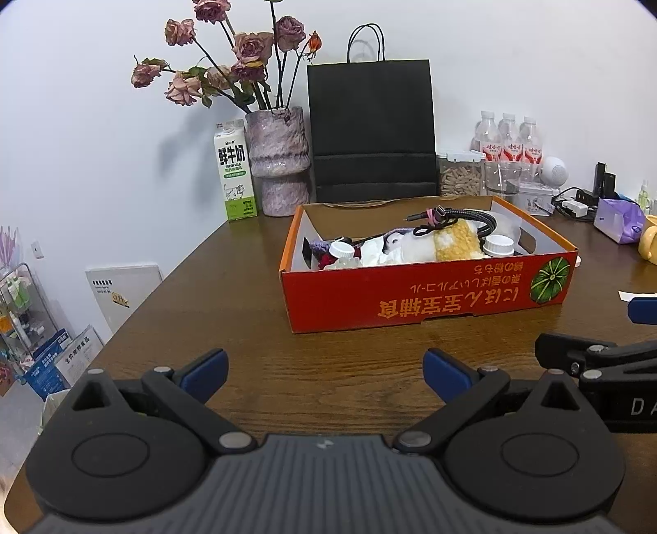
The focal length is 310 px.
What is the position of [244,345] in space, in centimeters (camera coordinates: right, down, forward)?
(-8.4, 7.1, 30.0)

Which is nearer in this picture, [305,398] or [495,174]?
[305,398]

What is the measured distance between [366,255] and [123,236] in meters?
0.915

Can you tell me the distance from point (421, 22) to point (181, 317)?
776mm

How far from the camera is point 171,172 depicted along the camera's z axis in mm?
758

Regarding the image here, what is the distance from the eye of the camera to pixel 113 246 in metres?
0.899

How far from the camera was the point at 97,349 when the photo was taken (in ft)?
3.729

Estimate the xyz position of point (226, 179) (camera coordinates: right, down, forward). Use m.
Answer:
(-0.228, -0.219, 0.649)

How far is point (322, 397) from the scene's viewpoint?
23.3cm

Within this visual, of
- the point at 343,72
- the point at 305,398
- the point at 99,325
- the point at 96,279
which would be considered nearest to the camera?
the point at 305,398

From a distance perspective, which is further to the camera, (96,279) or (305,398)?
(96,279)

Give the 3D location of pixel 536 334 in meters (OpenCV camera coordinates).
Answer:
(0.215, 0.061, 0.255)

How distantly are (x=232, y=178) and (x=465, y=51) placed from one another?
0.638 metres

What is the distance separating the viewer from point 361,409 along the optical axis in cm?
21.8

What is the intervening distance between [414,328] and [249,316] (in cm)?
18.4

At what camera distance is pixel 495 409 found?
7.8cm

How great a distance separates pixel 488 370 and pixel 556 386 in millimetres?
26

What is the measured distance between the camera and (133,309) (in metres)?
1.015

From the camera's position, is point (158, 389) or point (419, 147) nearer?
point (158, 389)

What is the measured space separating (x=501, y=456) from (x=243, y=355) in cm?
26.8

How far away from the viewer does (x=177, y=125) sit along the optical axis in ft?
2.269

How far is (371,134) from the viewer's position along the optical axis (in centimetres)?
56.7

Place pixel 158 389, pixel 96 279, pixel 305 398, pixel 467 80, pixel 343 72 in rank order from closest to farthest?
pixel 158 389, pixel 305 398, pixel 343 72, pixel 467 80, pixel 96 279
